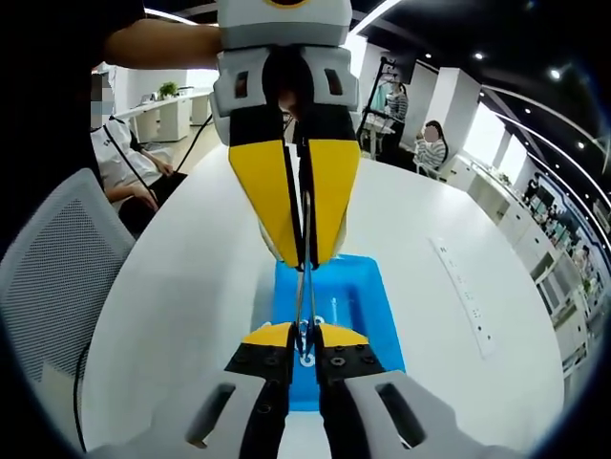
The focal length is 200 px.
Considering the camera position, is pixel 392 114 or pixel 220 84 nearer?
pixel 220 84

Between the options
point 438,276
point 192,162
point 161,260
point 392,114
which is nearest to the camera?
point 161,260

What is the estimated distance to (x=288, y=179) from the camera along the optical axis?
0.235 feet

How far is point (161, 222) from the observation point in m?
0.287

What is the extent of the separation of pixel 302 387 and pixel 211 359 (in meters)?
0.097

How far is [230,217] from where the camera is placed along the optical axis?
0.331 meters

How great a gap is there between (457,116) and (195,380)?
469.8 centimetres

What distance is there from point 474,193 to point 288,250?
3.315m

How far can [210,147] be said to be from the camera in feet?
7.869

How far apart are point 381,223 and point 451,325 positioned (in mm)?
250

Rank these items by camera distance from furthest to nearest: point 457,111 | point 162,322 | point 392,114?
point 457,111
point 392,114
point 162,322

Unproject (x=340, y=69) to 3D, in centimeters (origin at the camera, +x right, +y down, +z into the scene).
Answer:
(1.9, -9.3, 8.5)

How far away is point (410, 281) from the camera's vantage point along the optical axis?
0.298 m

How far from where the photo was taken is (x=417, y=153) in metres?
1.806

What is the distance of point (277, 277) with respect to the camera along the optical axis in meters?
0.204

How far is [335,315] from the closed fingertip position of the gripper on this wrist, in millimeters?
117

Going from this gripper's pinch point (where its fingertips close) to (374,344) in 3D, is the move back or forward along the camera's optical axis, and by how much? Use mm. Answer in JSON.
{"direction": "forward", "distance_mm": 68}

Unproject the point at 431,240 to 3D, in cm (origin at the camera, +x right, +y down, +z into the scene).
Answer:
(28.4, 1.5, 40.0)

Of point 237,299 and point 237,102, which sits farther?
point 237,299

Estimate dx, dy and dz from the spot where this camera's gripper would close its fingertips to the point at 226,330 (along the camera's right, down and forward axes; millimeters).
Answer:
(-92, 45, 67)

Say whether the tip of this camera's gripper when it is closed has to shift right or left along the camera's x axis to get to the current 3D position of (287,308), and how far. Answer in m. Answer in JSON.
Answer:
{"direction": "left", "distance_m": 0.027}

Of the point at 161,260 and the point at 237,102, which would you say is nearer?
the point at 237,102

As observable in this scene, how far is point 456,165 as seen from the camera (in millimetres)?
2485

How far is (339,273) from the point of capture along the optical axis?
254 mm

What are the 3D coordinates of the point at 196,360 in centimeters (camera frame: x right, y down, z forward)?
(-11.5, 13.2, 15.6)

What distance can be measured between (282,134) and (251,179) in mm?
23

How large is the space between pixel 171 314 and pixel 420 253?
427 millimetres
